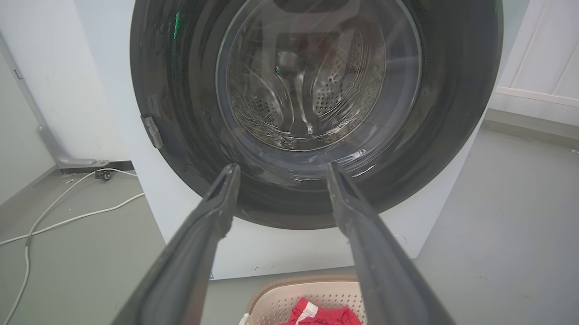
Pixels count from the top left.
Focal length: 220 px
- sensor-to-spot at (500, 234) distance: 27.1in.
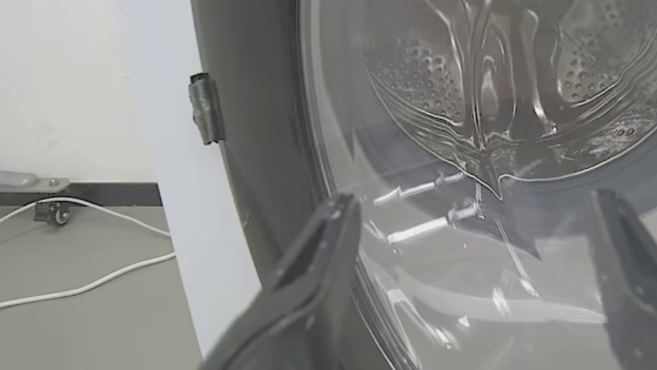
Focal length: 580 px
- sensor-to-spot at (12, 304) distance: 40.8in.
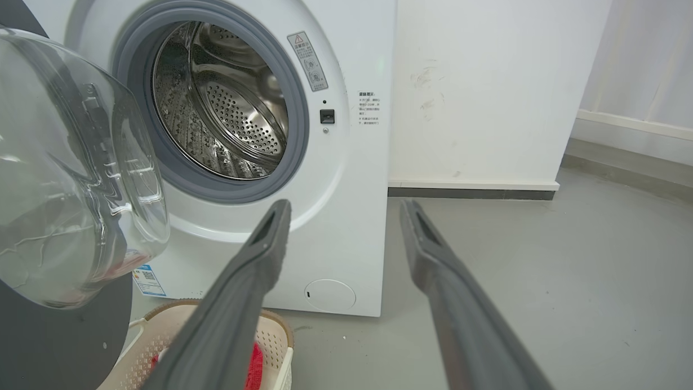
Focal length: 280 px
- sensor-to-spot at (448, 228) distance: 38.0in.
